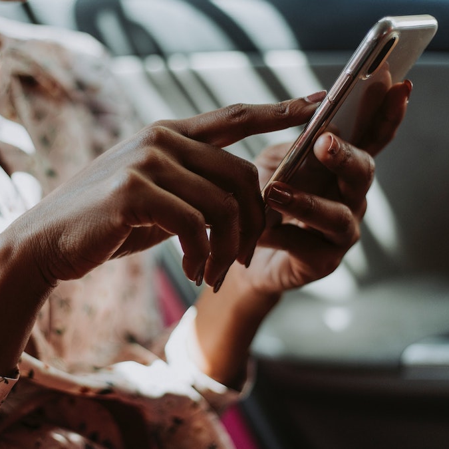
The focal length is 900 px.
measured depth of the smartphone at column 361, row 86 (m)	0.507
